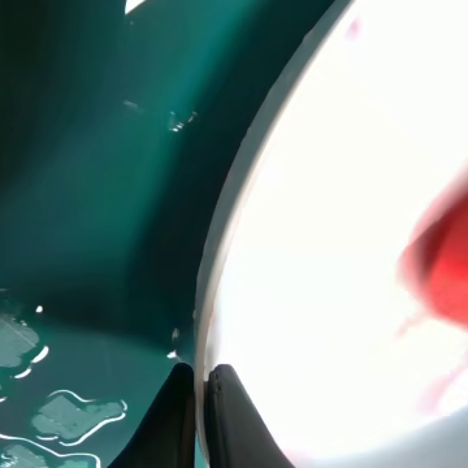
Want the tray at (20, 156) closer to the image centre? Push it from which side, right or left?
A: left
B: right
A
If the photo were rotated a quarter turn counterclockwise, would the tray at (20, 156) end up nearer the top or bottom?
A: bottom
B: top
A
